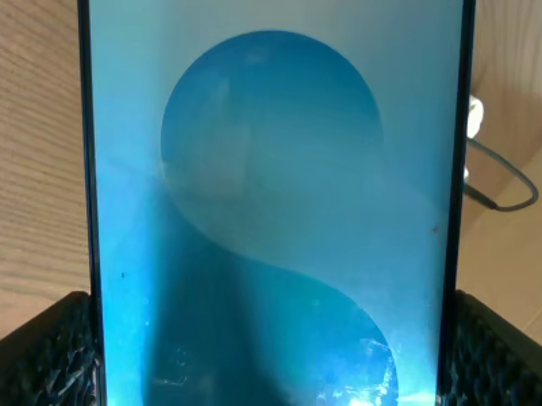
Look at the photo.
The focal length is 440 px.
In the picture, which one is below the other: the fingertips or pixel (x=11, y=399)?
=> pixel (x=11, y=399)
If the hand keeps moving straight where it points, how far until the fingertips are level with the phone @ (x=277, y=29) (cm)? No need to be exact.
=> roughly 1 cm
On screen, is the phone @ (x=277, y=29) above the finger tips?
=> yes
